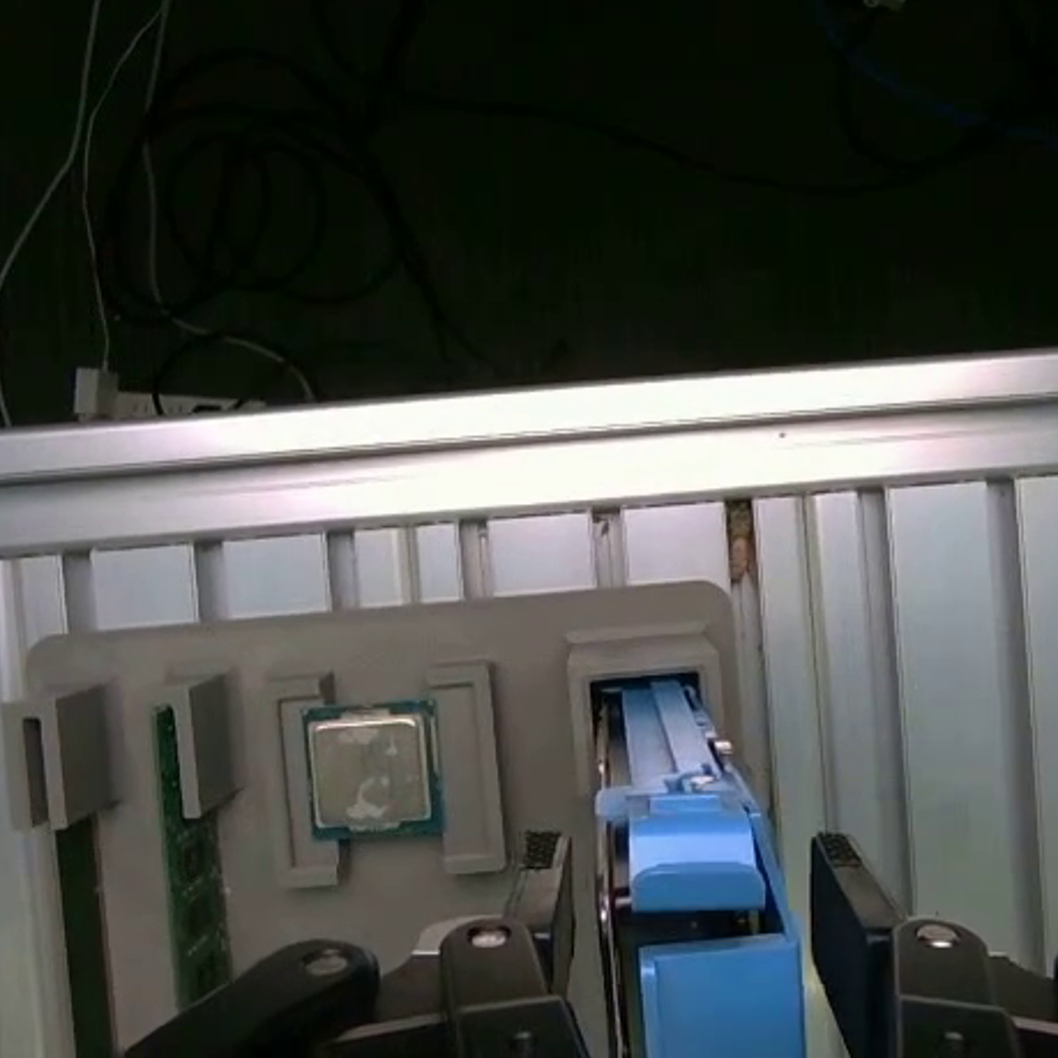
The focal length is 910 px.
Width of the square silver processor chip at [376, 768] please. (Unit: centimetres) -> 3.7 cm
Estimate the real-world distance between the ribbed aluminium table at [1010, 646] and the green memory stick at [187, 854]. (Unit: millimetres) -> 243 mm
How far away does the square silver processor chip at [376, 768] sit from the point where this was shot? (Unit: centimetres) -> 25.1 cm
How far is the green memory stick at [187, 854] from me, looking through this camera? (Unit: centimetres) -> 24.5 cm
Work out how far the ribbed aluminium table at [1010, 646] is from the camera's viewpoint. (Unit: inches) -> 10.9 in
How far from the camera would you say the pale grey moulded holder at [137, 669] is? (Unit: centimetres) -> 26.0 cm
